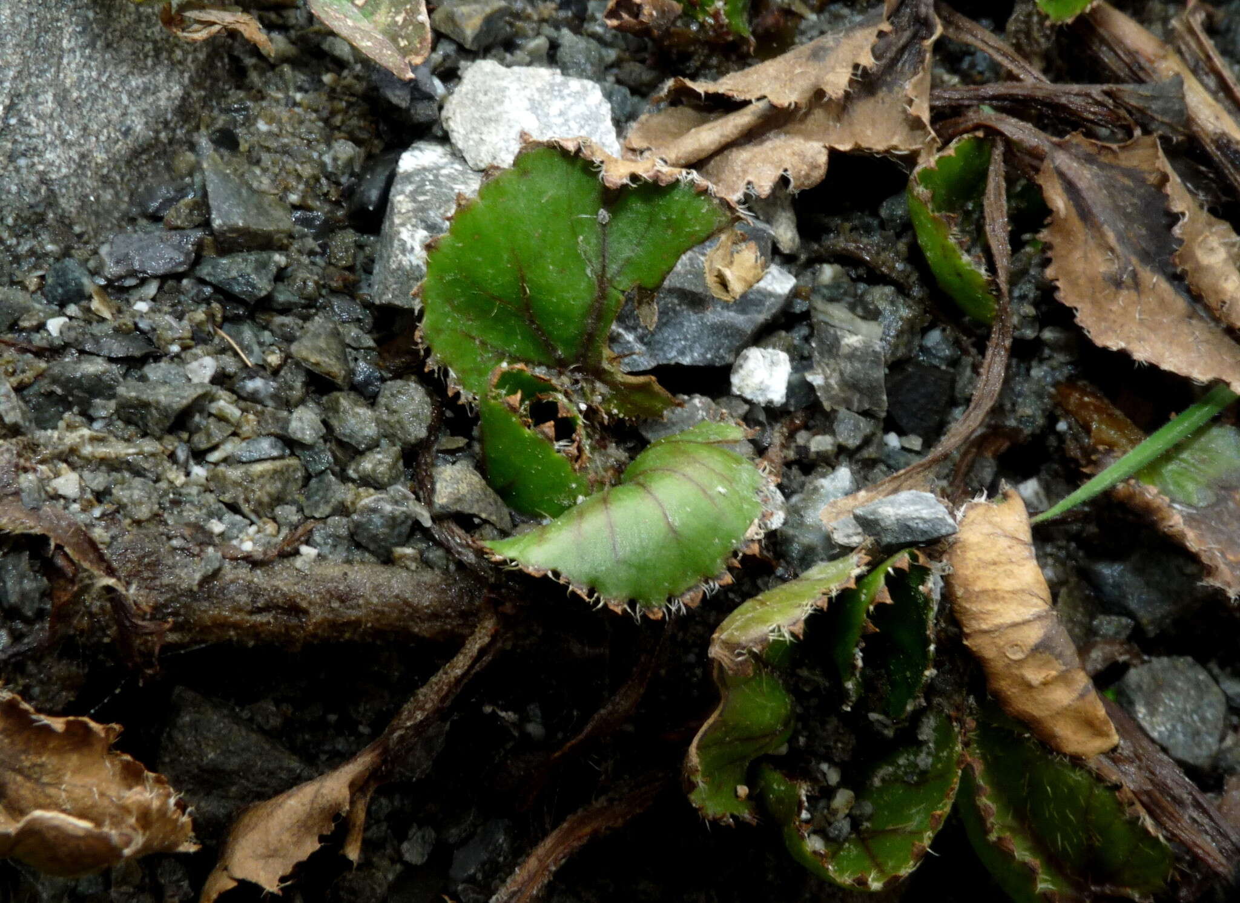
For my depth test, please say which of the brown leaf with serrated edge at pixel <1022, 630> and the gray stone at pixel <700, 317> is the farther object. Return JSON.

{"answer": "gray stone"}

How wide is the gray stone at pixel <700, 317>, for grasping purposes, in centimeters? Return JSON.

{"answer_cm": 1.3}

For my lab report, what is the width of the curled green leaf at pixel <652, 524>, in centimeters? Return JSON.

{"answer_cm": 1.4}

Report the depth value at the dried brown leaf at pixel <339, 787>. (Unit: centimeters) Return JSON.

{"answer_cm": 13.6}

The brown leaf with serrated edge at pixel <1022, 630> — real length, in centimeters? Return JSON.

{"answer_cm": 2.8}

